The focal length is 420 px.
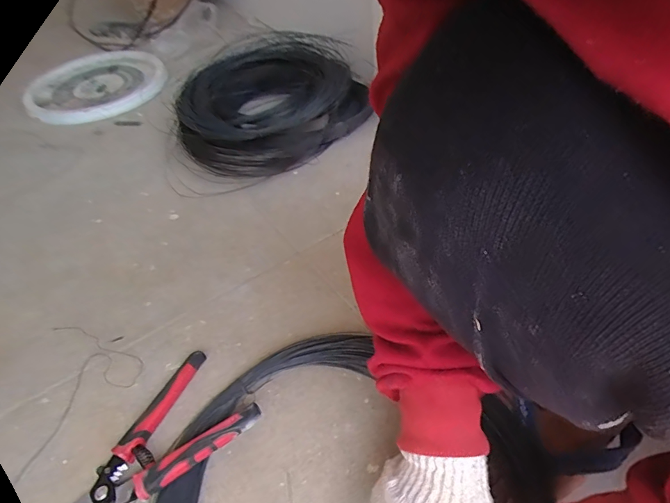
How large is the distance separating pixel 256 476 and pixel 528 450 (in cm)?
24.4

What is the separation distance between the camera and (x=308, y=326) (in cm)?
50.2

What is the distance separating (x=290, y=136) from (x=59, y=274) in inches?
15.33

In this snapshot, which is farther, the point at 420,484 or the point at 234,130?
the point at 234,130

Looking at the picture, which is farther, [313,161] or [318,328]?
[313,161]

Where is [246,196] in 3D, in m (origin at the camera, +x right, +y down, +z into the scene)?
(-0.137, -0.086, 0.650)

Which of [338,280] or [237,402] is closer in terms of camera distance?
[237,402]

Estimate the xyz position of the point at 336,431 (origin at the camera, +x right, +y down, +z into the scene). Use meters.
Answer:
(0.001, 0.179, 0.418)

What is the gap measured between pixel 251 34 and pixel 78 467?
729mm

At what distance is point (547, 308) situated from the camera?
0.136 metres

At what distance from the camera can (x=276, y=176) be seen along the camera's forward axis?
68.4 cm

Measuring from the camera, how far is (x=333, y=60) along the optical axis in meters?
0.825

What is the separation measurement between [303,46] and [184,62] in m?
0.379

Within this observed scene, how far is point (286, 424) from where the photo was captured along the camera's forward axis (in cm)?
42.4

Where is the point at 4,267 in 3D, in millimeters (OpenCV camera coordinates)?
(-463, 23, 588)

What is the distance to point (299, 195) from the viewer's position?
67.0 cm

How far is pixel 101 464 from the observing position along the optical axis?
0.395 m

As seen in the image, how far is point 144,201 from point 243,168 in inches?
6.85

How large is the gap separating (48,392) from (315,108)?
1.779 feet

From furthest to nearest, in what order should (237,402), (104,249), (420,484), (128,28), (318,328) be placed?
(128,28) > (104,249) > (318,328) > (237,402) > (420,484)

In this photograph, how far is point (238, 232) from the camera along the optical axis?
2.032 feet

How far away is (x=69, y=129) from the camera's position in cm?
80.6

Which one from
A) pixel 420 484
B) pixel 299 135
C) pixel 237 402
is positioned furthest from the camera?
pixel 299 135
